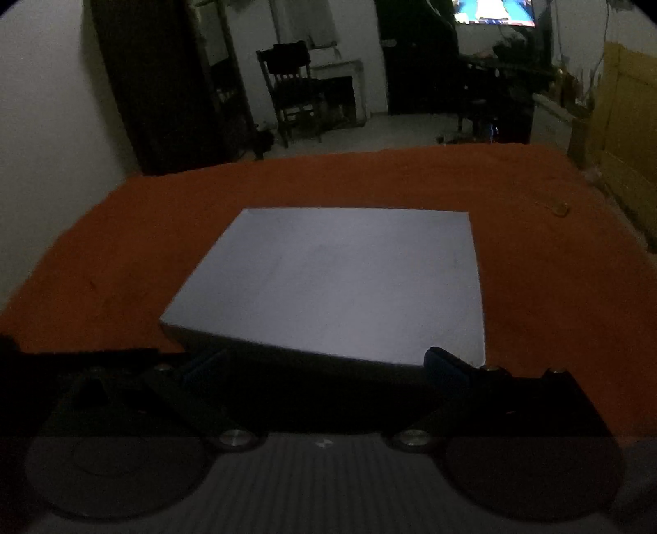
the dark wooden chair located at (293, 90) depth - 231.2 cm.
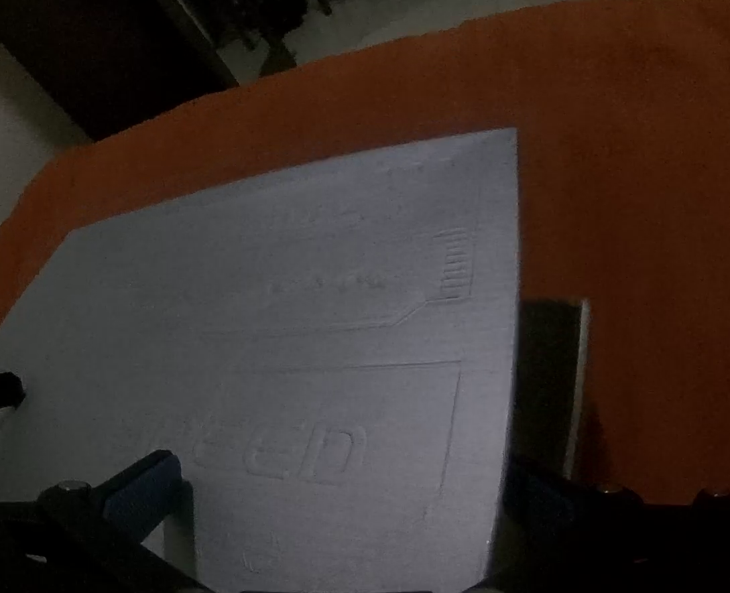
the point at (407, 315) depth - 13.7 cm.
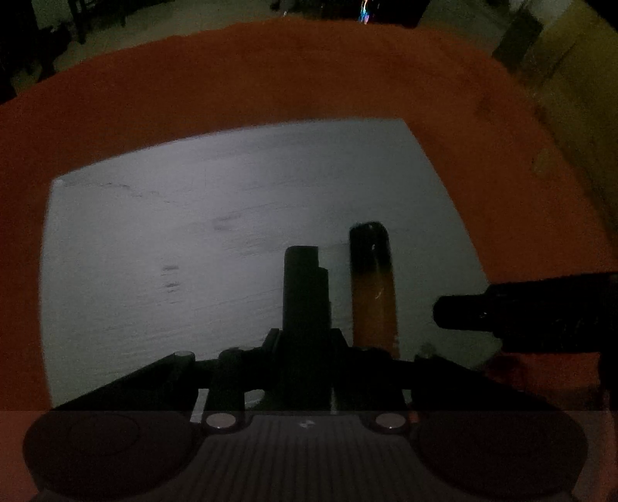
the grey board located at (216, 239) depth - 21.7 cm.
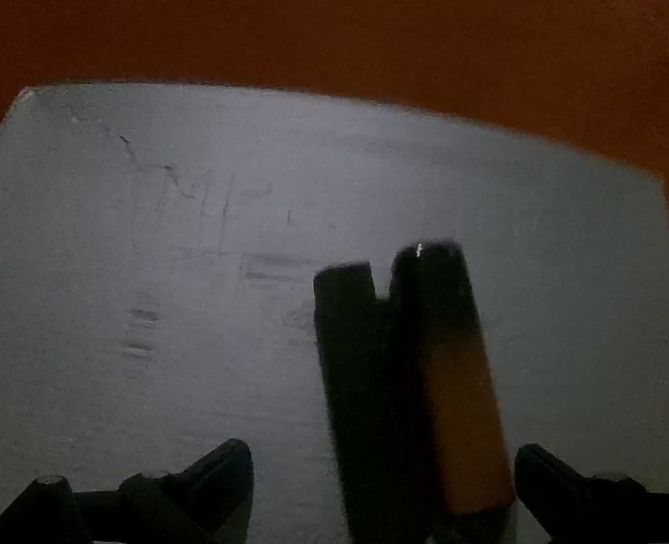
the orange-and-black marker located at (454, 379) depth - 13.8 cm.
